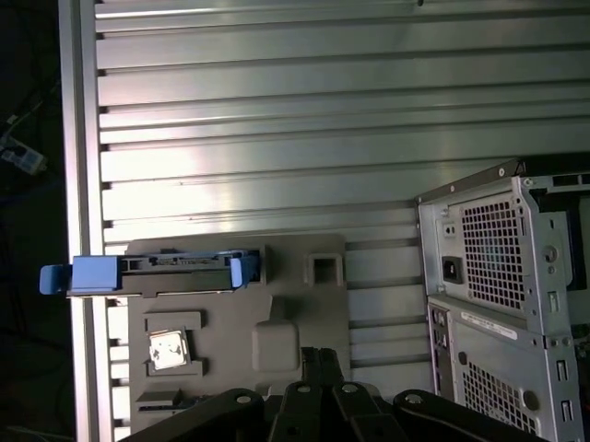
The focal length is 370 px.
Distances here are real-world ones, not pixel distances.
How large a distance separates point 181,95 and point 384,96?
21.4cm

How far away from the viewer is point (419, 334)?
371 mm

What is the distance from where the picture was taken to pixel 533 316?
0.682 ft

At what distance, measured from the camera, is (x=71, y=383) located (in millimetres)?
1132

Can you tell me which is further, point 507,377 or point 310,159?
point 310,159

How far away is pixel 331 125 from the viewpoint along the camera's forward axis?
1.249ft

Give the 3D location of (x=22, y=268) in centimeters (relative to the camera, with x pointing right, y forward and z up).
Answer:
(-85.5, 113.2, -13.4)

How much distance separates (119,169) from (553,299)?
1.247 ft

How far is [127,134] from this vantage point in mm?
374

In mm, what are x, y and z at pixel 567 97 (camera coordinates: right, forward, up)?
(295, 390, 140)

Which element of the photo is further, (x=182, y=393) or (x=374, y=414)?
(x=182, y=393)

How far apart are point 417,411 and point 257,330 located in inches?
5.42

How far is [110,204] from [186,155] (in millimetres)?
93

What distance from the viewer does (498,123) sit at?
38.6 centimetres

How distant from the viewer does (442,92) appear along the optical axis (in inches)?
15.20

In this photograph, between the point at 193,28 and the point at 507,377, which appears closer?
the point at 507,377

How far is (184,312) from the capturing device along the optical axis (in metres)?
0.35
